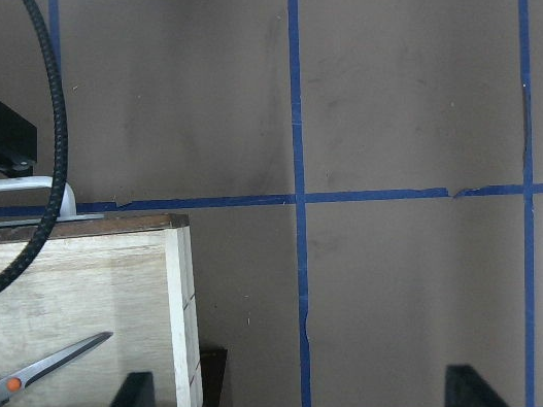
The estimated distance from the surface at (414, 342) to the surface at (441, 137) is 217 mm.
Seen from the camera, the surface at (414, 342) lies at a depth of 508 mm.
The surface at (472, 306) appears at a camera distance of 509 mm.
